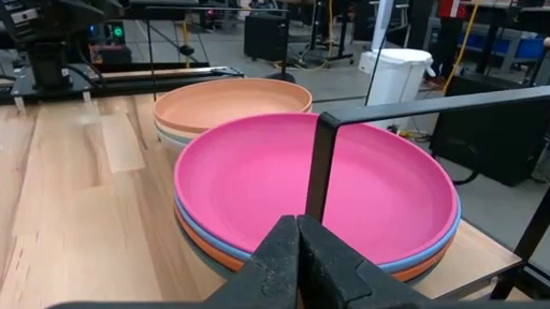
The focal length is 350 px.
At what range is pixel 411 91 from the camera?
9.876 ft

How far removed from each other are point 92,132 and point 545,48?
2838 mm

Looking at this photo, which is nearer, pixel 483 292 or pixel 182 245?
pixel 483 292

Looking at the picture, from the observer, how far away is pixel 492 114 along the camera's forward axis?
228.0cm

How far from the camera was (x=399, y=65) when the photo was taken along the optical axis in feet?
9.216

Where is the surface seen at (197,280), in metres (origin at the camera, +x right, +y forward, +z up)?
(-0.063, 0.279, -0.103)

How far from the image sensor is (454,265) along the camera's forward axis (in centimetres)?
25.1

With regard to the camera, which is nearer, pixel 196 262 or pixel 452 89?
pixel 196 262

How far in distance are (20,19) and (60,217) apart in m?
0.288

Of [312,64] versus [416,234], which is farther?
[312,64]

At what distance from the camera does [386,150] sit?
296 mm

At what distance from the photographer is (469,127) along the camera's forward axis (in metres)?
2.391

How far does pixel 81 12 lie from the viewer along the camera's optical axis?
44.7cm

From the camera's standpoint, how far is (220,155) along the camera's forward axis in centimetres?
29.4

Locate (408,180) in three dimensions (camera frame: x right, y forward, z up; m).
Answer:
(0.101, 0.267, -0.020)

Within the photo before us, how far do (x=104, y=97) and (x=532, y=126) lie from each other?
2.395 m

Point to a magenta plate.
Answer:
(333, 188)

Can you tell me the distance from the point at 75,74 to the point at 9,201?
1.304 ft
